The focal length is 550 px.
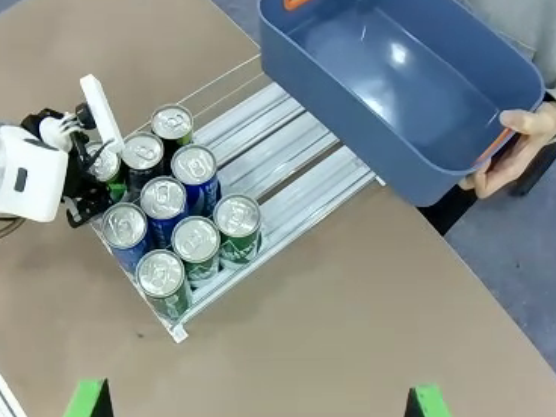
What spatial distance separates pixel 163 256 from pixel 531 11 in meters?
0.52

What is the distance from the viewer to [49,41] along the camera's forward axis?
2.721 ft

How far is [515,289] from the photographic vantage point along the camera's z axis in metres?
1.69

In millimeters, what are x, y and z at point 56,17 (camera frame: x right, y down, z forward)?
(-378, -337, 851)

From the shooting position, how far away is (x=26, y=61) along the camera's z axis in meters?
0.81

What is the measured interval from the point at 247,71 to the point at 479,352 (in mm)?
538

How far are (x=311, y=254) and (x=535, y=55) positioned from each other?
1.302 ft

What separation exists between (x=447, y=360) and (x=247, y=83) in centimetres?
49.8

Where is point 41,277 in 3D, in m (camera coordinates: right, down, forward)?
(-0.319, 0.090, 0.683)

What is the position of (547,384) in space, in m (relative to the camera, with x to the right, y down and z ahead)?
(0.390, 0.244, 0.685)

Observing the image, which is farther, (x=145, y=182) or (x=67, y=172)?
(x=145, y=182)

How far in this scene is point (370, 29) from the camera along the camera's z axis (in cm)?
67.1

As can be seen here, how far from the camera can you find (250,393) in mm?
650

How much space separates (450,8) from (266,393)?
0.52m

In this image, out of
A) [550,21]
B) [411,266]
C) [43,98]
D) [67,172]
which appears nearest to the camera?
[67,172]

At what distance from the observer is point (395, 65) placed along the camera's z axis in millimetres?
652

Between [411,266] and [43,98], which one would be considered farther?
[43,98]

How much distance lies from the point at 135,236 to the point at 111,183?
0.08 metres

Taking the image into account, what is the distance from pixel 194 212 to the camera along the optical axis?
24.82 inches

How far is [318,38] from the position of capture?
2.161ft

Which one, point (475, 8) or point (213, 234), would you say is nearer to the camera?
point (213, 234)

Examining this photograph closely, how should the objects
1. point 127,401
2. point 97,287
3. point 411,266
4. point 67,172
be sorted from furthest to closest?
point 411,266
point 97,287
point 127,401
point 67,172

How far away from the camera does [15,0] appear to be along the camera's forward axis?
193.9cm
